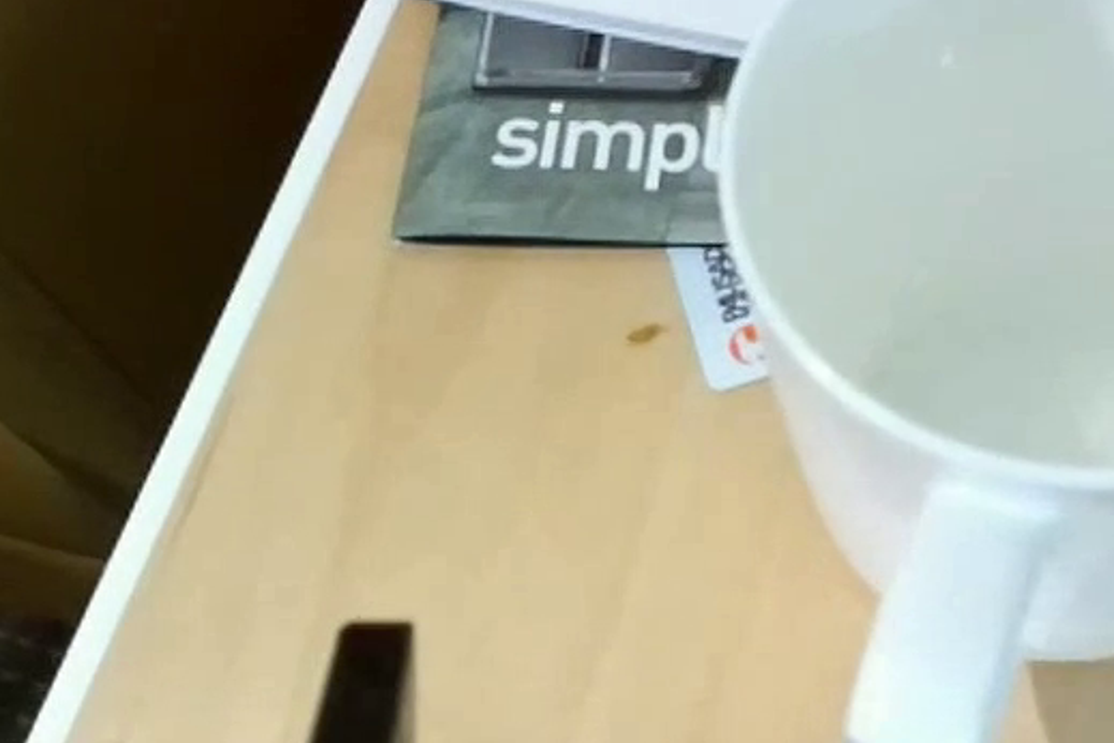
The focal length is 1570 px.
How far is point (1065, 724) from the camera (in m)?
0.247
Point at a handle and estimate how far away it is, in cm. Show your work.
Location: (934, 688)
Opposite edges: (868, 646), (1012, 691)
Size in pixels = sqrt((1012 - 868)^2 + (691 - 646)^2) = 151 px
True size: about 1.6 cm
Distance from the camera = focal length * true size / size in pixels = 1570 * 1.6 / 151 = 16.6 cm
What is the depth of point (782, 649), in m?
0.260
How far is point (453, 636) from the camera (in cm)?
27.3
